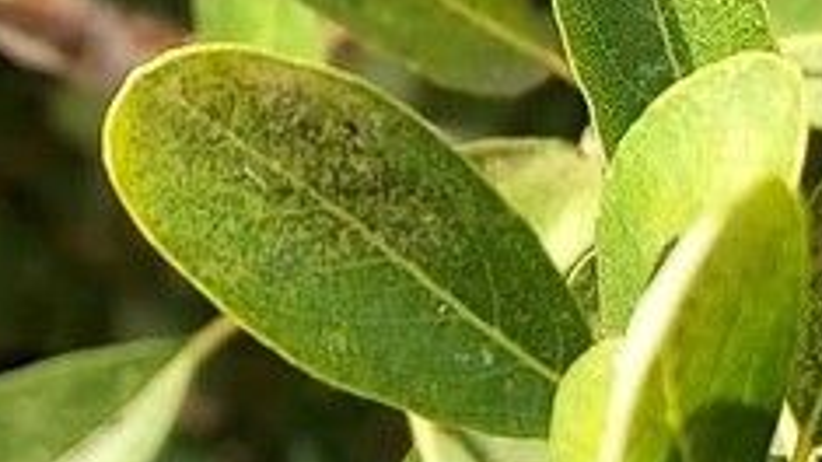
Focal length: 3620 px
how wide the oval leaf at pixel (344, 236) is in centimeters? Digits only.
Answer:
1.4
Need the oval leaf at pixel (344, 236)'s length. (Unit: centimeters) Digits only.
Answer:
2.8
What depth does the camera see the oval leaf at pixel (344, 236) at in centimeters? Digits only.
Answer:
19.1
